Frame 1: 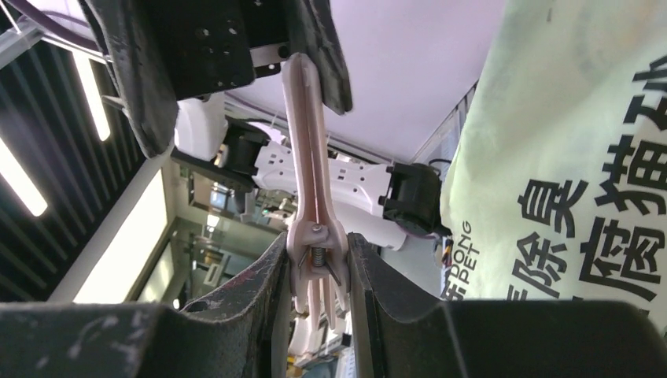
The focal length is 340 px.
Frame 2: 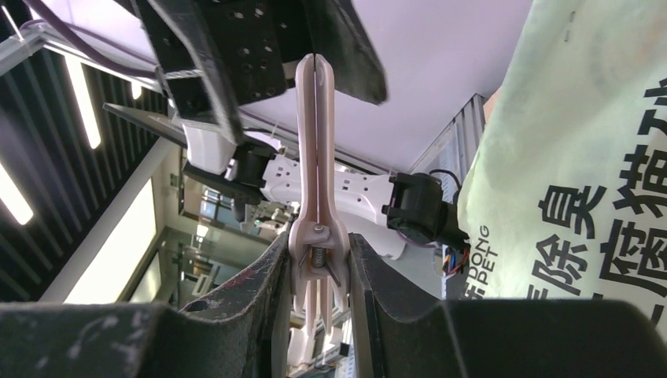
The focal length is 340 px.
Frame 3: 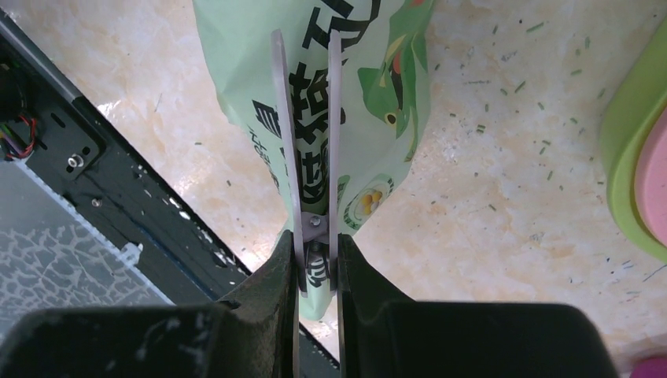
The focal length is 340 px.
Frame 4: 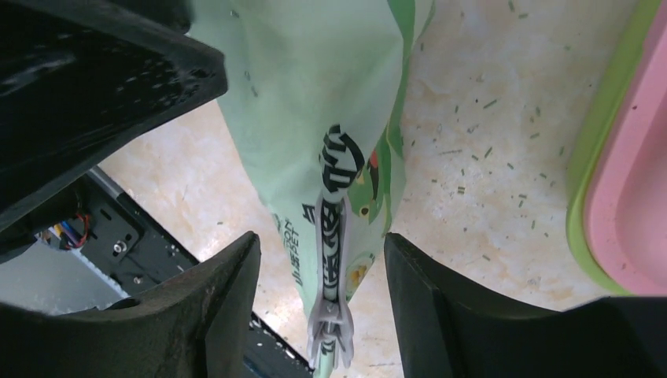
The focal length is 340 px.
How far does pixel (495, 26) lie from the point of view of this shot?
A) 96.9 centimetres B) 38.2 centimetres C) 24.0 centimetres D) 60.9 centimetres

C)

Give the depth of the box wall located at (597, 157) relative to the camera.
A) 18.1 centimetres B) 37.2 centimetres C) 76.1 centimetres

A)

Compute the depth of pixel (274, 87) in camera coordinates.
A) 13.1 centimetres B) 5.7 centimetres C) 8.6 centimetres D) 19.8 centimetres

A)

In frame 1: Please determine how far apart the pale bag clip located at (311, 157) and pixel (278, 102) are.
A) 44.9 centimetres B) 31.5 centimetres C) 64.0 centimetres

C)

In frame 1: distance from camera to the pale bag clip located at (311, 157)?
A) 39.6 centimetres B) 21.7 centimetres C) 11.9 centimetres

C)

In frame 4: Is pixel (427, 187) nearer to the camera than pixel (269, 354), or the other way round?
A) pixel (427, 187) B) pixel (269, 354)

A)

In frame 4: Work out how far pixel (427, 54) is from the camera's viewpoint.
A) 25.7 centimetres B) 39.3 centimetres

A)

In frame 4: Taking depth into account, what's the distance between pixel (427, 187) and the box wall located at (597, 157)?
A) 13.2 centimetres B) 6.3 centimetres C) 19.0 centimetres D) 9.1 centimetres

A)

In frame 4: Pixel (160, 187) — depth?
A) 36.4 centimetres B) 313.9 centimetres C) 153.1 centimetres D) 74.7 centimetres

A)

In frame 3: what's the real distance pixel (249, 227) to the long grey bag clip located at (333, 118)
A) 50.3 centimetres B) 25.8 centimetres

B)

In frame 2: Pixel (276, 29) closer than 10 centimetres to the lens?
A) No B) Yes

A)

